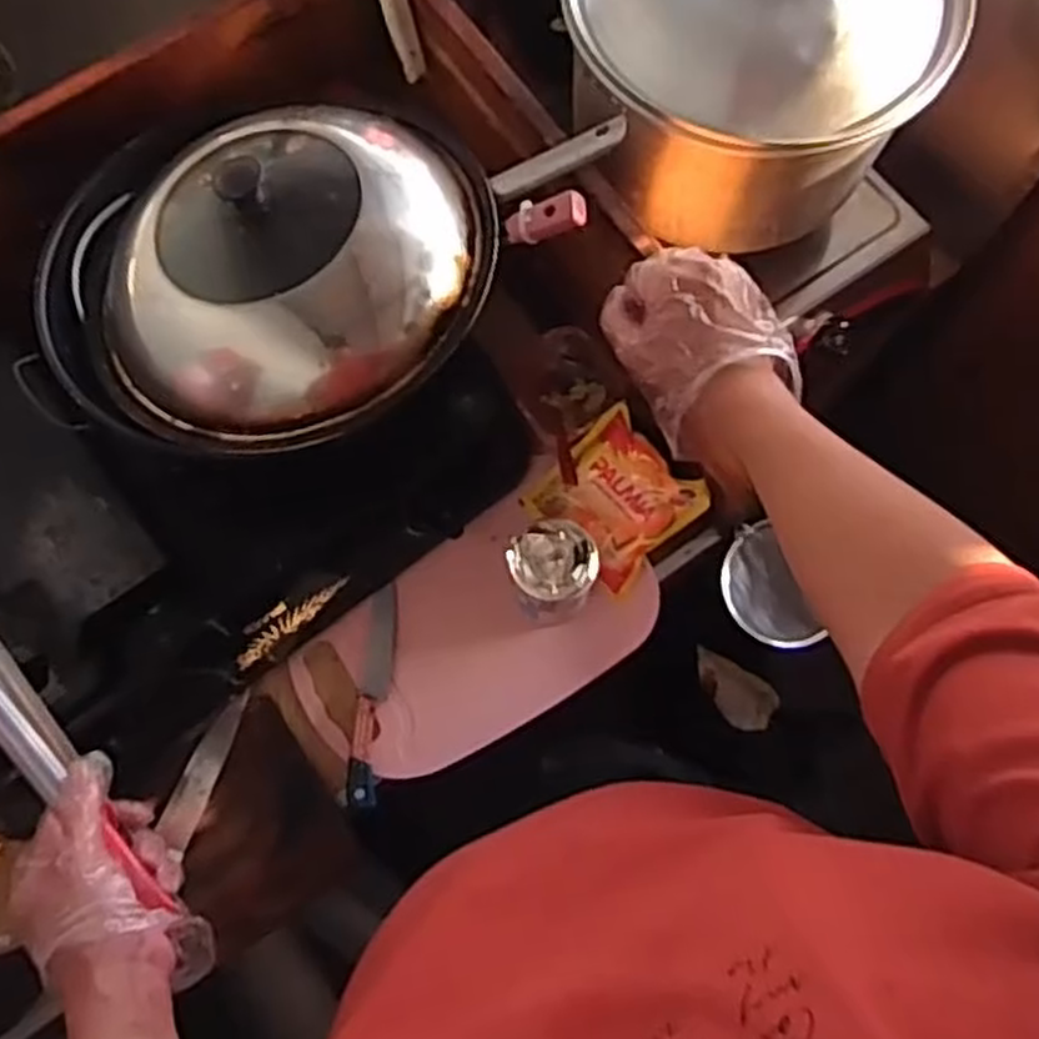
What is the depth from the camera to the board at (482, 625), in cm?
87.5
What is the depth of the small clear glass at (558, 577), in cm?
83.9
